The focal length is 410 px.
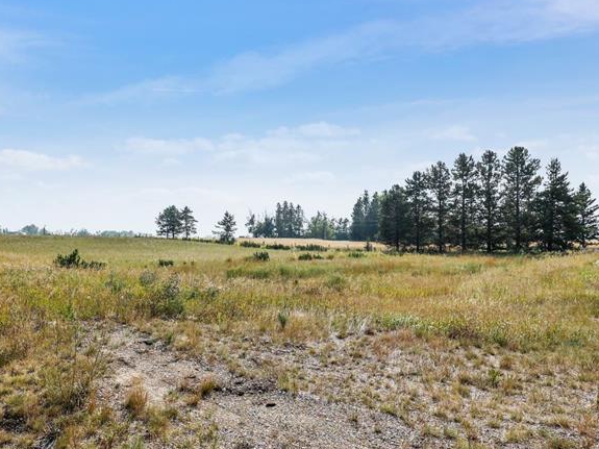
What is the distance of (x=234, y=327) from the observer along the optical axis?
1171 centimetres

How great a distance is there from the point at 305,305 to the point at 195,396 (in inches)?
341

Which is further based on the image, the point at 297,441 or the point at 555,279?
the point at 555,279

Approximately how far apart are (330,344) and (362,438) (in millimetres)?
4715

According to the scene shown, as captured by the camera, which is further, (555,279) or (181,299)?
(555,279)

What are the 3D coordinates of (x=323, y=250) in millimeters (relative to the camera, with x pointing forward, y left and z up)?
(70622, -3126, -4713)

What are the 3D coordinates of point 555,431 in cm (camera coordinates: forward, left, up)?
(697, -373, -319)

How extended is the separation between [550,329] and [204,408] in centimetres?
1049

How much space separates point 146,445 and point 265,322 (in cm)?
728

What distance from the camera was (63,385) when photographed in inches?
247

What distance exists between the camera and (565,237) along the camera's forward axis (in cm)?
6949

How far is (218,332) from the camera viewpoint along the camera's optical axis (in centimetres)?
1130

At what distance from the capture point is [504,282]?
23.9 metres

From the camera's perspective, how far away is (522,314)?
15247 mm

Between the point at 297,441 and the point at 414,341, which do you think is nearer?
the point at 297,441

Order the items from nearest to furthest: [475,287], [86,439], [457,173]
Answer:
[86,439]
[475,287]
[457,173]

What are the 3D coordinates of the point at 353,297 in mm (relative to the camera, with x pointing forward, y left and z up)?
(17725, -2014, -3113)

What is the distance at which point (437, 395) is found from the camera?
809 centimetres

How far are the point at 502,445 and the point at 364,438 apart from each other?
1.89 m

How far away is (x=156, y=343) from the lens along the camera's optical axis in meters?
9.98

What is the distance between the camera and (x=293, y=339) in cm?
1128

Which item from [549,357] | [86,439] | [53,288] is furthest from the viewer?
[53,288]

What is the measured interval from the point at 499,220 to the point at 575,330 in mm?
65483
